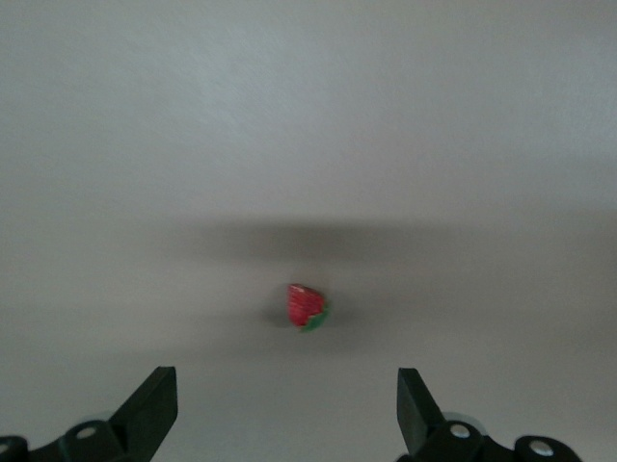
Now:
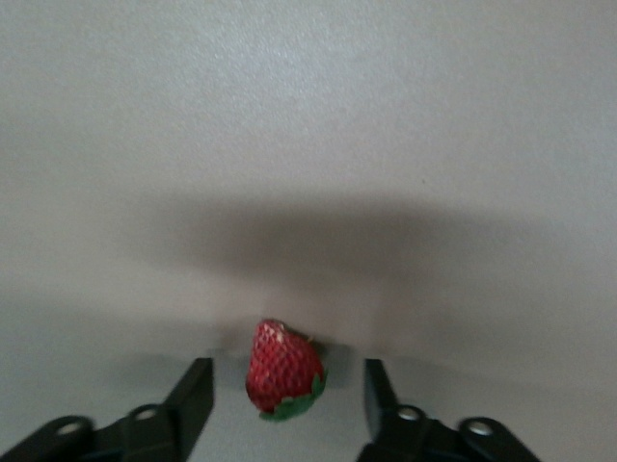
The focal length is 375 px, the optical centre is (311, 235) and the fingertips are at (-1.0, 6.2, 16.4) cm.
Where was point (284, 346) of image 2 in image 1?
[305, 294]
